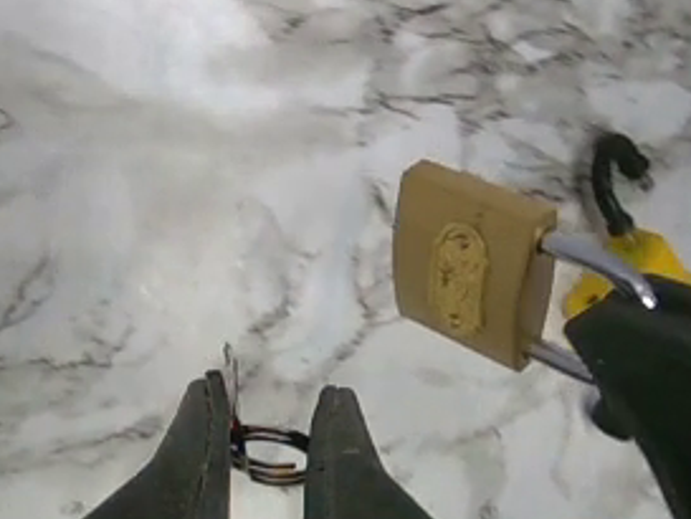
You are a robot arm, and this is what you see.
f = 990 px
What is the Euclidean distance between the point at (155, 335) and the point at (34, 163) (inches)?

2.3

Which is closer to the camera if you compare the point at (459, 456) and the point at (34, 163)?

point at (34, 163)

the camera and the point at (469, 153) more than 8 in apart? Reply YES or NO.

YES.

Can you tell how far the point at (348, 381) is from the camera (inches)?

12.6

